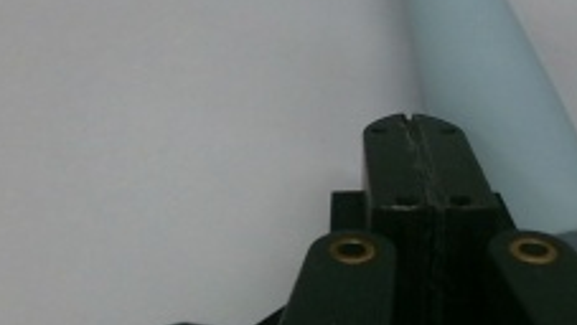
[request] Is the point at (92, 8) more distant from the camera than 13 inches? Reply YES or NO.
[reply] NO
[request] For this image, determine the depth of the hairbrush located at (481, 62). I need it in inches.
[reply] about 3.8 inches
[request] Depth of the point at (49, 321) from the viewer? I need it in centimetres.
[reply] about 11.6 centimetres
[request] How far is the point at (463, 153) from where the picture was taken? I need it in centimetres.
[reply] about 8.4 centimetres
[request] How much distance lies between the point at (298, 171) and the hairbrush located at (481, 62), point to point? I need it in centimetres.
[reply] about 4.9 centimetres
